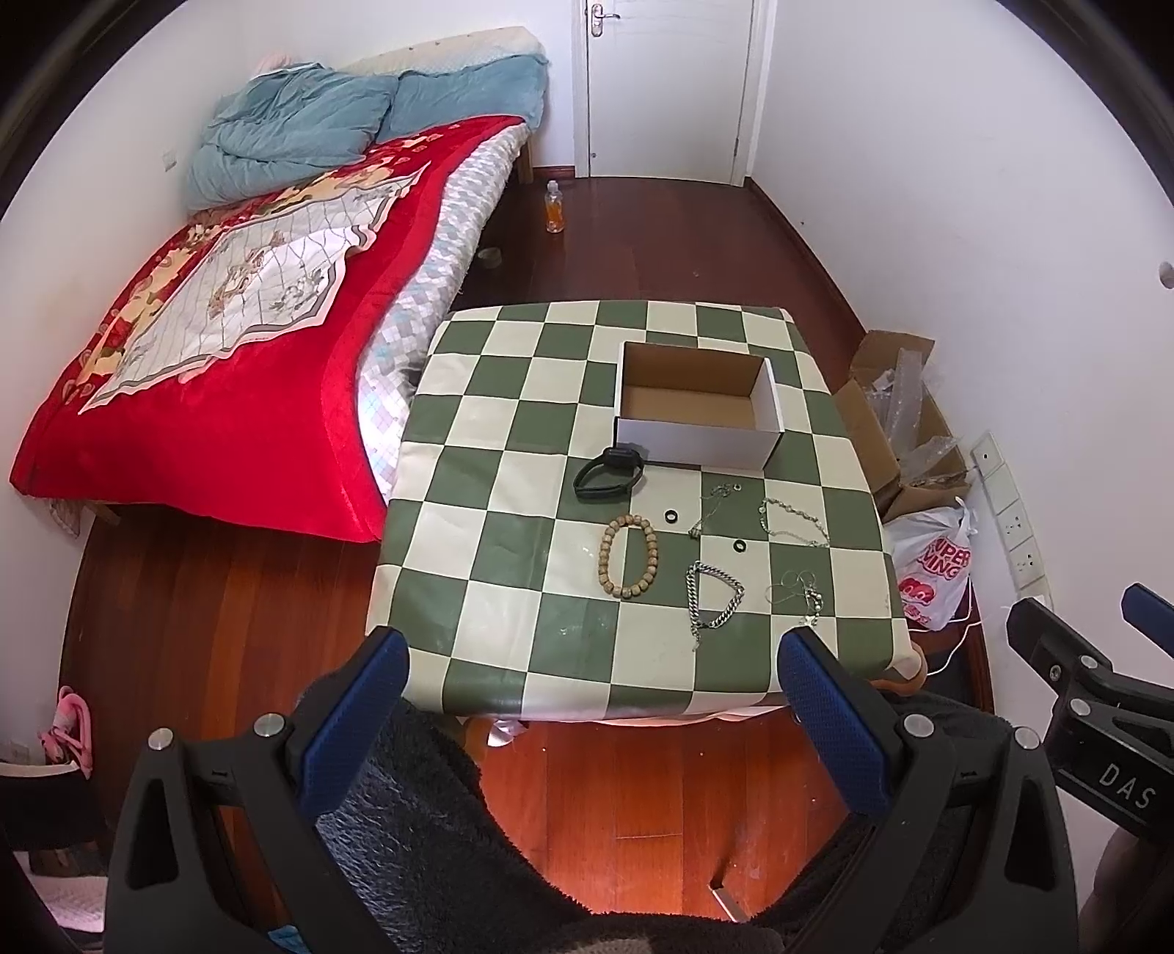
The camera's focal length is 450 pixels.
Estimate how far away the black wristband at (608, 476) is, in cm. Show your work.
Actual size: about 8.1 cm
Opposite edges: (578, 498), (640, 455)
Size in the image = sqrt((640 - 578)^2 + (498 - 455)^2) = 75 px
Distance = focal length * actual size / size in the image = 450 * 8.1 / 75 = 48.6 cm
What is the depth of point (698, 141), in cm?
180.0
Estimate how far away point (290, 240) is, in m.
0.836
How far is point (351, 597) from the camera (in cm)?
87.8
